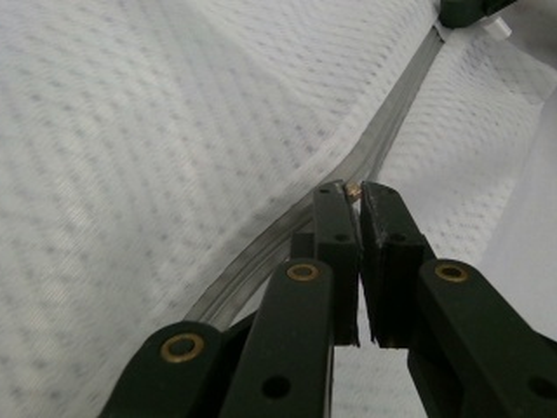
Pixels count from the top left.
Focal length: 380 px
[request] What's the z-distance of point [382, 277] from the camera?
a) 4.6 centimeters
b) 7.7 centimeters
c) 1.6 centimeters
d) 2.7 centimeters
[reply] b)
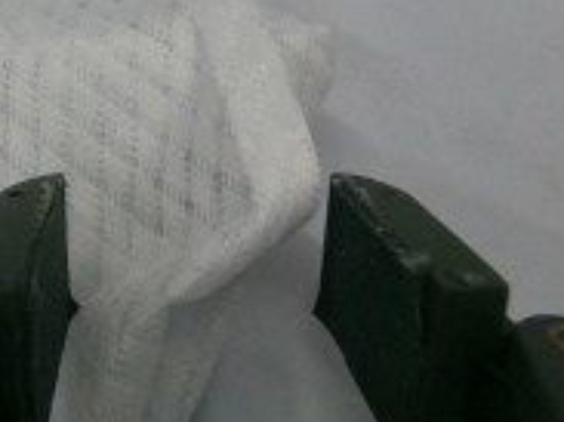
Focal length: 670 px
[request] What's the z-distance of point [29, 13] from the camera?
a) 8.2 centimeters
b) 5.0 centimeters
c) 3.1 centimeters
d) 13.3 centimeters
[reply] d)
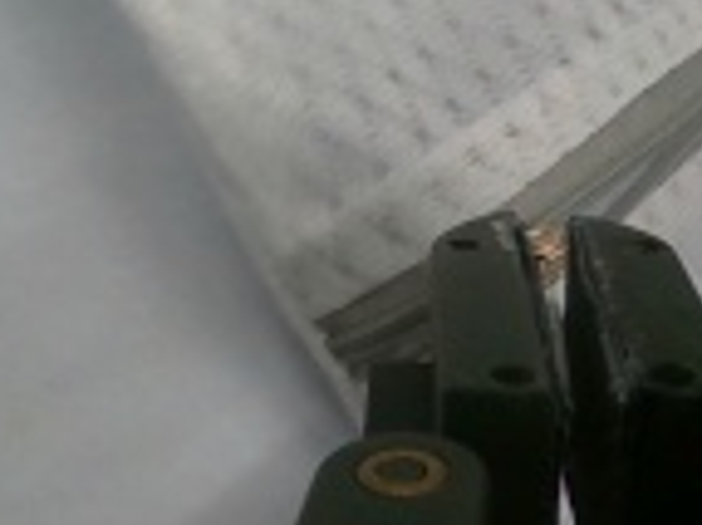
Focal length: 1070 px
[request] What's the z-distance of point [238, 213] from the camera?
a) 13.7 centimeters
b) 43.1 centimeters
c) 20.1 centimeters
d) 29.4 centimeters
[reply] a)
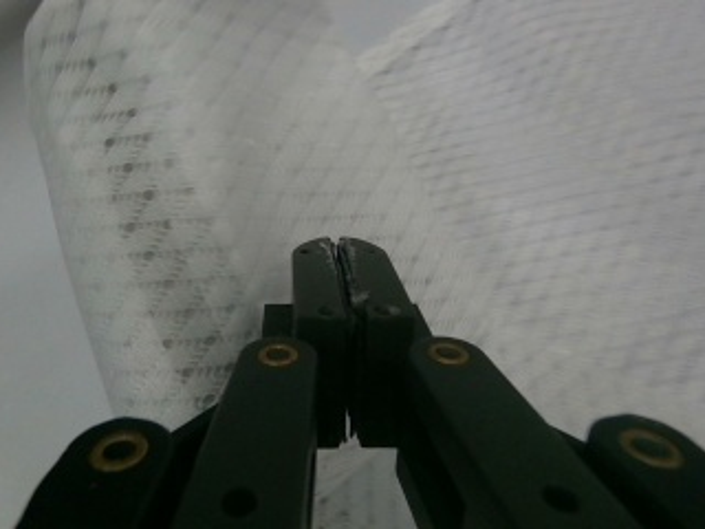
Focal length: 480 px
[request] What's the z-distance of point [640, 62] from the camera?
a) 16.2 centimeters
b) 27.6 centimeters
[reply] a)
